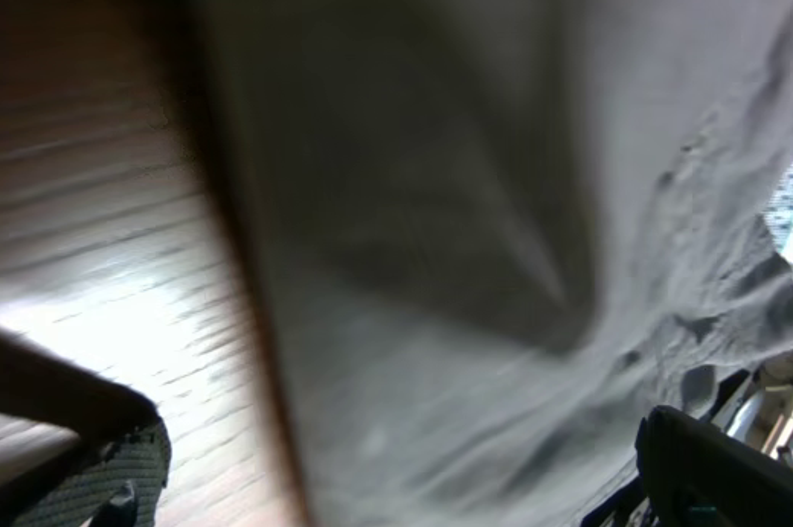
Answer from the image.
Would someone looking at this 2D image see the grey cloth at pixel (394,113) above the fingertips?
Yes.
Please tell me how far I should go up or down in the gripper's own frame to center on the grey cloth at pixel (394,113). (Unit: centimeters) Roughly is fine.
Up 6 cm.
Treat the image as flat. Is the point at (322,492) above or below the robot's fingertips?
Below.
